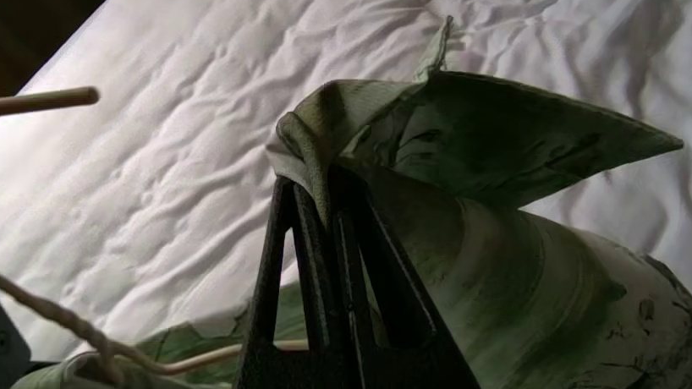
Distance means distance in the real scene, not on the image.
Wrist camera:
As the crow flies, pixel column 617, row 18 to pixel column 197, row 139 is 17.5 inches.
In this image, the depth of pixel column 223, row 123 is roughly 24.5 inches.
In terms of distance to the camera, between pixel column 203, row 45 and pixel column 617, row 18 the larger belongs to pixel column 203, row 45.
